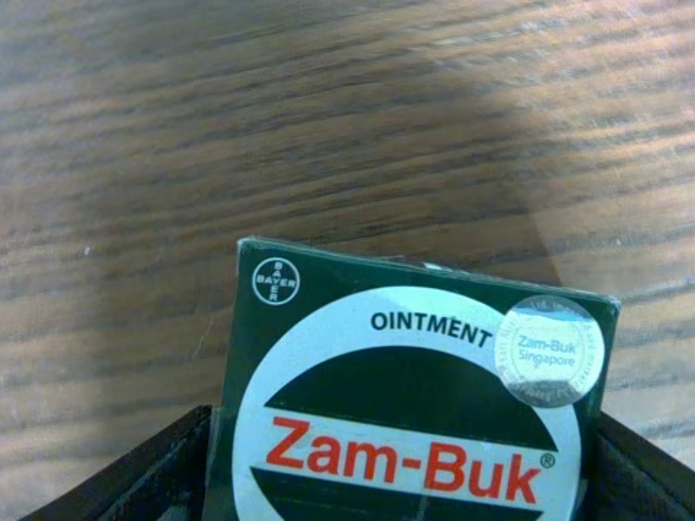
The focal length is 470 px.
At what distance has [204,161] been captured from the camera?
105 mm

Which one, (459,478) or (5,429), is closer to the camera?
(459,478)

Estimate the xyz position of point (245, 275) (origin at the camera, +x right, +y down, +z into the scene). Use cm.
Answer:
(-1.6, 0.2, 7.6)

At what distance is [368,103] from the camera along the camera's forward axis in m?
0.101

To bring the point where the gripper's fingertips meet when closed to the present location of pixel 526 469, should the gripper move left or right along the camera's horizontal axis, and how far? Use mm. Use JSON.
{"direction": "right", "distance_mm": 21}

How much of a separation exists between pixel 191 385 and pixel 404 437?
0.054m

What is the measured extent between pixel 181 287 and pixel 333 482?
0.181 ft

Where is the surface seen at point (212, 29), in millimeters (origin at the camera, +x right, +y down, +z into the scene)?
(-29, -50, 104)

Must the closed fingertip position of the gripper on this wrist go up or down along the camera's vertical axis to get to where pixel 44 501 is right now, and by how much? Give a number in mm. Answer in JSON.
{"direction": "down", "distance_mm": 20}

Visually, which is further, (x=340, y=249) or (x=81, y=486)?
(x=340, y=249)

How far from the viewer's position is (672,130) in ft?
0.313

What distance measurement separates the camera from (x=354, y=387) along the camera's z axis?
73 mm

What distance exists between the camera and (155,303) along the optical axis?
0.348ft

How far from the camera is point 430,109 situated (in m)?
0.100

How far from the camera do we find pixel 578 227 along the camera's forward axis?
0.097 meters

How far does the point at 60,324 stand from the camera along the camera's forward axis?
10.8 cm

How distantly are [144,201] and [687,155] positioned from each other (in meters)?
0.118

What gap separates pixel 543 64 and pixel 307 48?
5.1cm

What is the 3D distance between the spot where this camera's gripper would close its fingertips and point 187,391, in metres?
0.043

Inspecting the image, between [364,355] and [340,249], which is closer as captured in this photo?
[364,355]

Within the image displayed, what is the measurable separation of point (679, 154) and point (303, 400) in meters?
0.092

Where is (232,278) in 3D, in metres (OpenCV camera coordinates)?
(-0.025, 0.004, 0.104)

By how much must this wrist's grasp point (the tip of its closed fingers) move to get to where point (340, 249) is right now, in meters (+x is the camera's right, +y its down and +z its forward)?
(-0.008, -0.036, 0.007)

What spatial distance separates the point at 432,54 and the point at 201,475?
9.6 centimetres

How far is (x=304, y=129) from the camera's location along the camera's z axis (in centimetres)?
10.3
